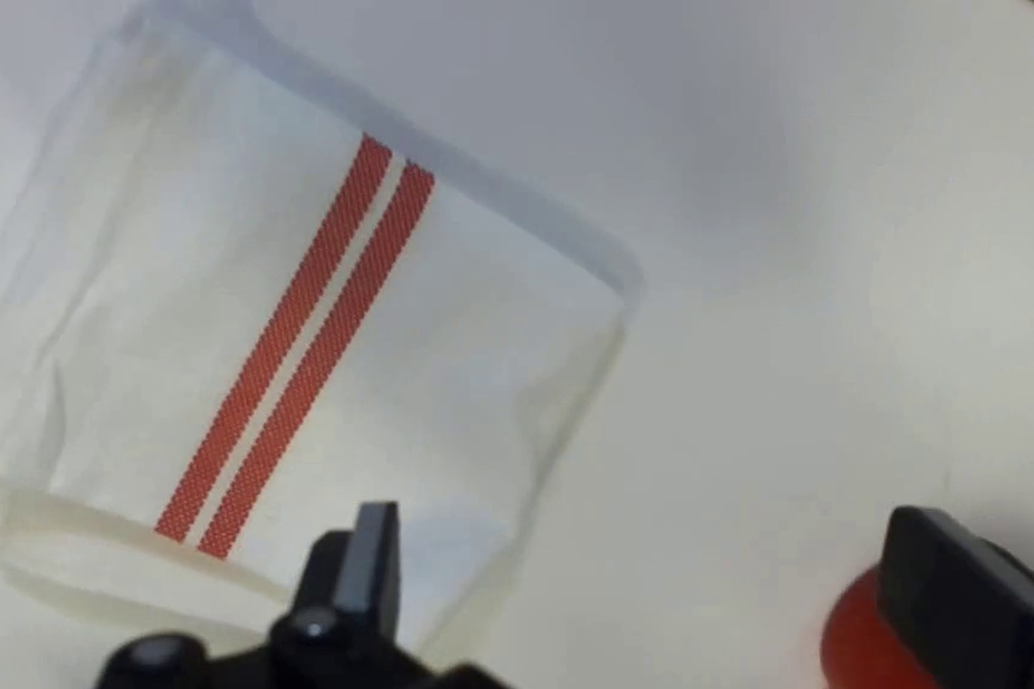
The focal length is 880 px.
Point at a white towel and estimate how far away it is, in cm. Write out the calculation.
Pixel: (280, 339)
Edges: (3, 237), (530, 503)
Size in pixels = √((530 − 3)² + (503 − 237)²) = 590 px
Real size ≈ 19.1 cm
Distance = focal length × real size / size in pixels = 880 × 19.1 / 590 = 28.5 cm
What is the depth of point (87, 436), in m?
0.29
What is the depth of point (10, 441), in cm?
28.7
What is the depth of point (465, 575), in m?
0.33
